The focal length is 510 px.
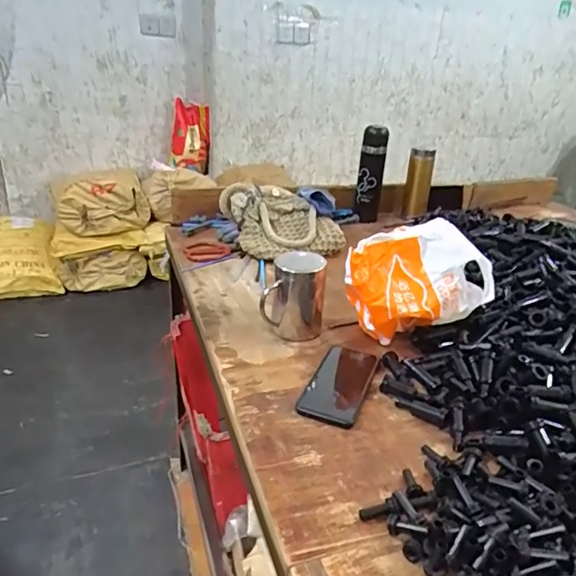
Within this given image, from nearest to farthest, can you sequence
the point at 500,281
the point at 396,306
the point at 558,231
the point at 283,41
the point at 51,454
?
1. the point at 396,306
2. the point at 500,281
3. the point at 558,231
4. the point at 51,454
5. the point at 283,41

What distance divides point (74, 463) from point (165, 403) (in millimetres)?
339

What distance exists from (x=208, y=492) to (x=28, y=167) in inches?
76.56

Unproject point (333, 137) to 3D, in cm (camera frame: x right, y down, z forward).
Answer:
(24.6, -81.0, 271.7)

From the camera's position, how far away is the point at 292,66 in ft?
8.32

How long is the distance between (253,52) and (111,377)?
1.75m

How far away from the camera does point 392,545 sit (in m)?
0.47

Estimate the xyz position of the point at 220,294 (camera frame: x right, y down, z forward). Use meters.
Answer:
(-0.118, 0.012, 0.891)

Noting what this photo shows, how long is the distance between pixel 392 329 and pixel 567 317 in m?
0.25

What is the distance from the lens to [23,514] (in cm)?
129.3

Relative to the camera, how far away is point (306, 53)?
252.7 cm

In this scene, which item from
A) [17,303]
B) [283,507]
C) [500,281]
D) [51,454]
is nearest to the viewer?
[283,507]

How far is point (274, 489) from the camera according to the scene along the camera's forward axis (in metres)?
0.52

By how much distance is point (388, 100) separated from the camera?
8.821ft

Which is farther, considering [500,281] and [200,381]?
[200,381]

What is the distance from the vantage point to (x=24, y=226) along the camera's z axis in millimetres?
2368

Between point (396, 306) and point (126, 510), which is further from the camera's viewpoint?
point (126, 510)

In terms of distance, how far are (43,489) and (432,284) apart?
1.21m

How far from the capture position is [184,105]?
8.504 ft

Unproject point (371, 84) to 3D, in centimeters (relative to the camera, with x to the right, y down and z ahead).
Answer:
(42.9, -105.1, 260.5)

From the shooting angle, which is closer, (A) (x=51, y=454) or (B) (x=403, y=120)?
(A) (x=51, y=454)

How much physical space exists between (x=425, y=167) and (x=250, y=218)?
1.549ft

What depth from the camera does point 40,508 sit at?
1.30 m
